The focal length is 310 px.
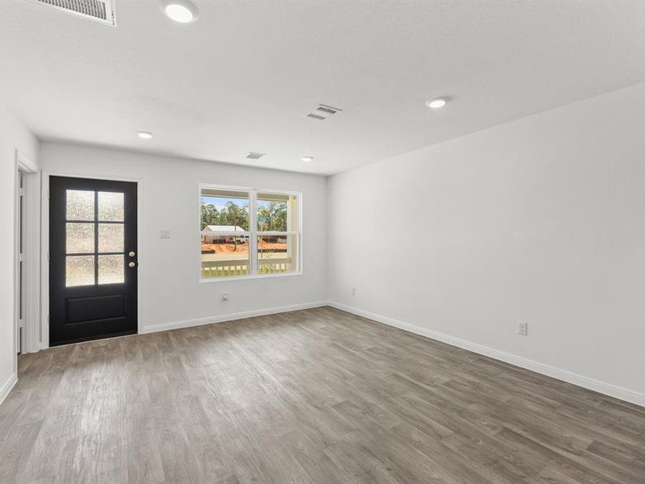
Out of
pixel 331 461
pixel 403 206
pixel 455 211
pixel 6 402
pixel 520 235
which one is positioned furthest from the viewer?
pixel 403 206

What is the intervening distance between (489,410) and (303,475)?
5.06 feet

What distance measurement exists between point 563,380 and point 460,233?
1735 millimetres

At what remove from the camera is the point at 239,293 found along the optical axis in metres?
5.13

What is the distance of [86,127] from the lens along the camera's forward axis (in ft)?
10.9

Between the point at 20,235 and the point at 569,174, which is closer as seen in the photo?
the point at 569,174

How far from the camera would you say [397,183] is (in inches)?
183

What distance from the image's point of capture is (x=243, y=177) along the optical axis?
520 cm

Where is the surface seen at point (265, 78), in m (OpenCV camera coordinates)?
(-0.43, -1.24, 2.37)

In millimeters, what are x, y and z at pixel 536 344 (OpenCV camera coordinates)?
(2115, 1007, 3115)

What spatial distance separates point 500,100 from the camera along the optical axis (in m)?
2.76

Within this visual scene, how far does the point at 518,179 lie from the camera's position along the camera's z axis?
3.25 meters

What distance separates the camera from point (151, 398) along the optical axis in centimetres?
260

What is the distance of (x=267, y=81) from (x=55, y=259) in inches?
139

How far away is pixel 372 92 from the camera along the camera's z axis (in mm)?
2593

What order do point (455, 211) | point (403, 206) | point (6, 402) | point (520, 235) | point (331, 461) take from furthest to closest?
point (403, 206) > point (455, 211) > point (520, 235) > point (6, 402) > point (331, 461)

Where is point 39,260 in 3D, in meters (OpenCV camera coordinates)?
(-3.35, 0.22, 3.69)

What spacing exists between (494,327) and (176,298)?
4201mm

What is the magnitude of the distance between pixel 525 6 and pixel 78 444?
368 centimetres

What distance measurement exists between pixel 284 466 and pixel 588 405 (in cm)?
241

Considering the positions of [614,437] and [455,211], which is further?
[455,211]

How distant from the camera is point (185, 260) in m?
4.67
